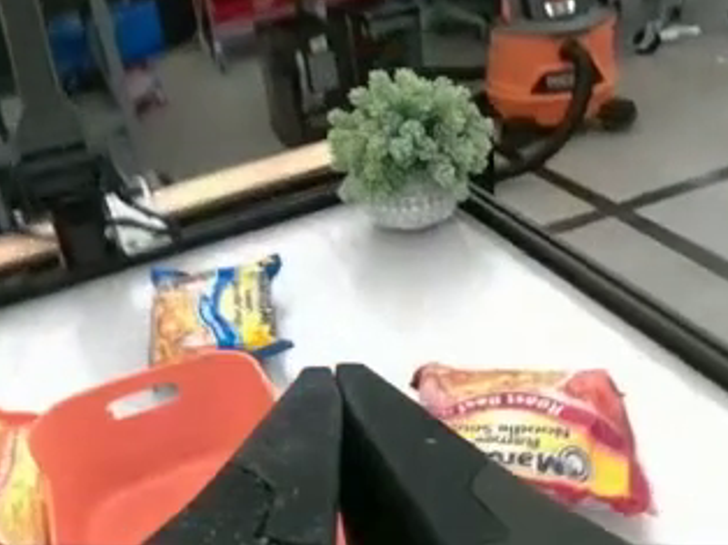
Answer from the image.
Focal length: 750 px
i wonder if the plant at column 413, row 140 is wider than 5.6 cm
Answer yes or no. Yes
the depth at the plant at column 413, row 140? It's about 24.5 in away.
